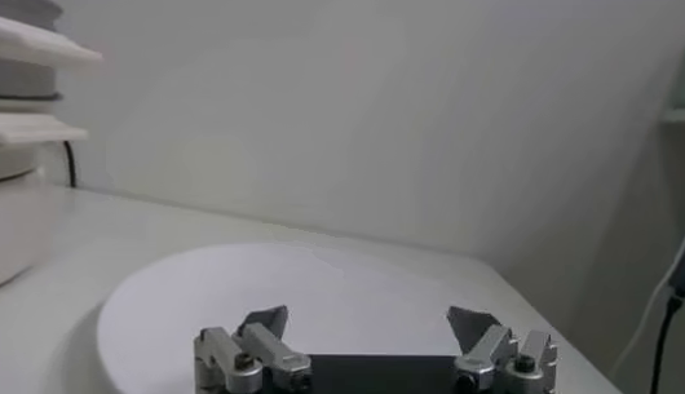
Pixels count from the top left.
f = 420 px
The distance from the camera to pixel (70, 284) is 36.4 cm.
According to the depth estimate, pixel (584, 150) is 65.6 cm from the camera.
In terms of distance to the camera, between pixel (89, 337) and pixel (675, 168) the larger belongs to pixel (675, 168).
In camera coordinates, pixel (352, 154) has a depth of 64.2 cm.
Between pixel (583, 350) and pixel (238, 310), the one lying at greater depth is pixel (583, 350).
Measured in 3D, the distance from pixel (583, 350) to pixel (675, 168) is 34.9 cm.
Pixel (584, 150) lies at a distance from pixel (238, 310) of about 57.9 cm.
